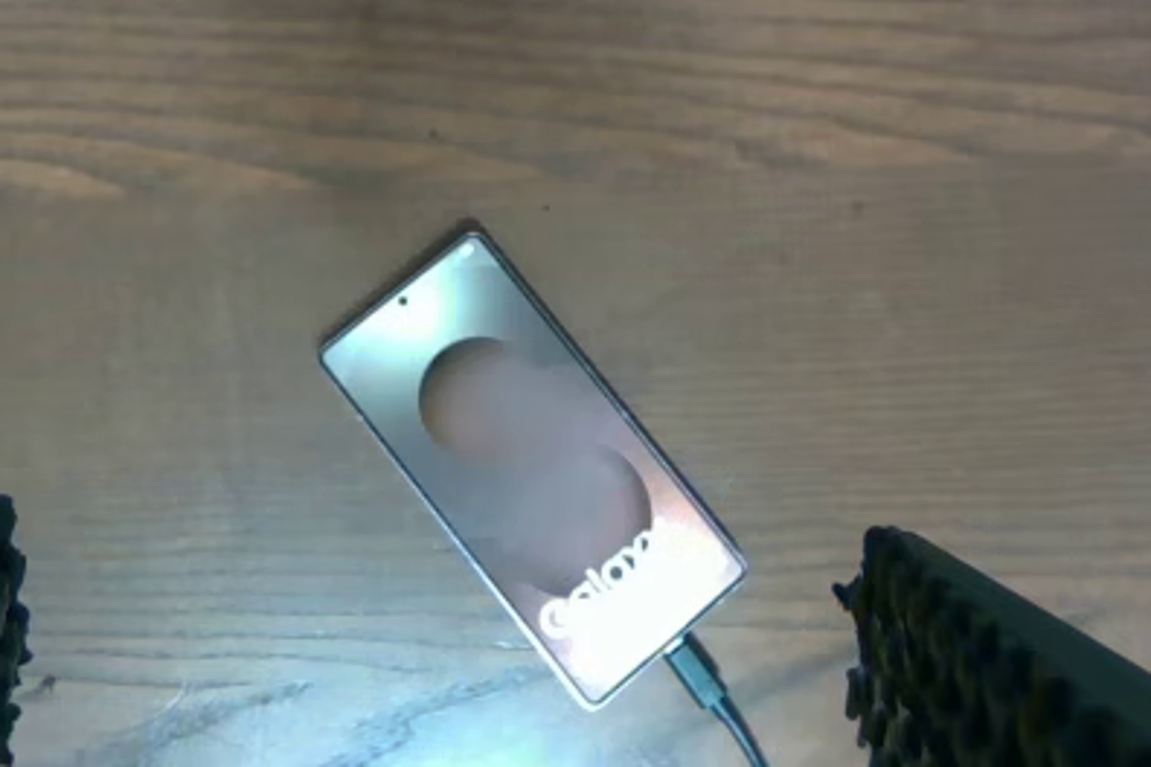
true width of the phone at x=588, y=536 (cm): 8
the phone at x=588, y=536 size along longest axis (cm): 16
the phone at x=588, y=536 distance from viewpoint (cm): 35
